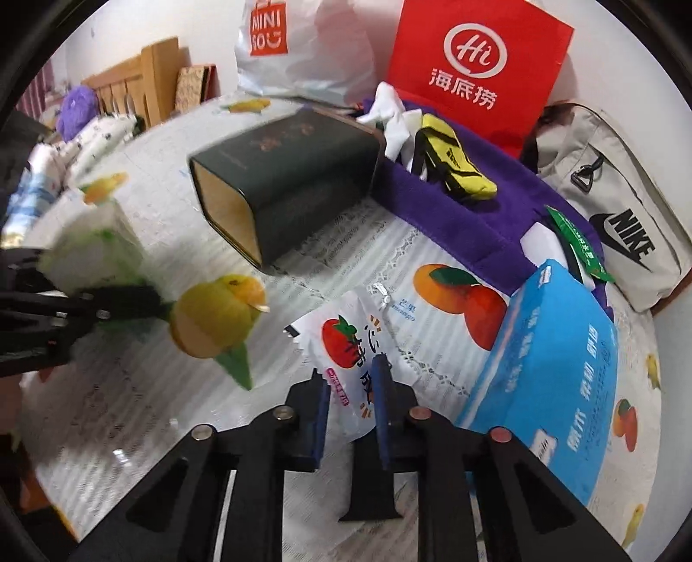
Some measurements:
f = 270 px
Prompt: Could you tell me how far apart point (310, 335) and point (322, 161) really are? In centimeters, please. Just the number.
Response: 9.9

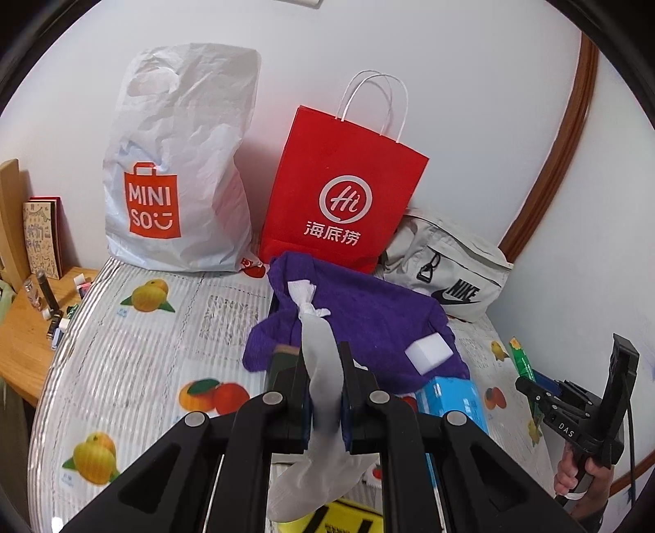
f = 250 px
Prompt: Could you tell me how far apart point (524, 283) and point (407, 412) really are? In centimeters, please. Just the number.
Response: 81.7

